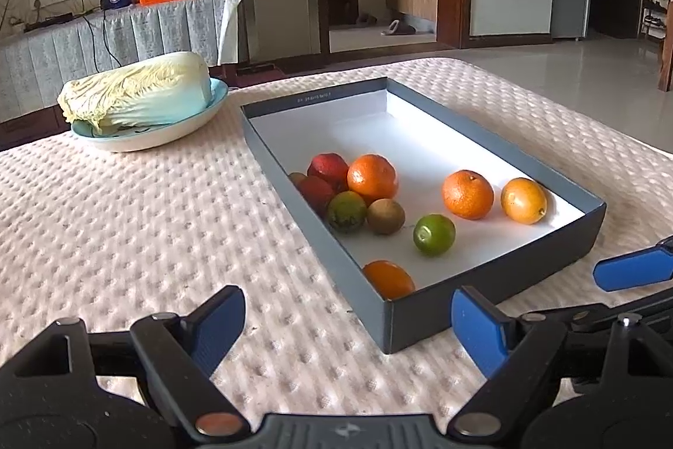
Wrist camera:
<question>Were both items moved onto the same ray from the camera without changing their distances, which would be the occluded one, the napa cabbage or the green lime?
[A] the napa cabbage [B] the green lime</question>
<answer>A</answer>
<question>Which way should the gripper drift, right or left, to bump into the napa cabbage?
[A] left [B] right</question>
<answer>A</answer>
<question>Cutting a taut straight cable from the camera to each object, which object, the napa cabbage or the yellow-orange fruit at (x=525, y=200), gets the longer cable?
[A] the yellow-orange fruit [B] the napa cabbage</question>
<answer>B</answer>
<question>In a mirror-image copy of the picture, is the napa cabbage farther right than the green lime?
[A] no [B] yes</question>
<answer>B</answer>
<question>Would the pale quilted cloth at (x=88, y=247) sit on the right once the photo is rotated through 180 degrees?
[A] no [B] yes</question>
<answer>B</answer>
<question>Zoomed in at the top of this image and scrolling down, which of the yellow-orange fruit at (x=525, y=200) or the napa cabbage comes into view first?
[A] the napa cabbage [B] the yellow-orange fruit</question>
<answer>A</answer>
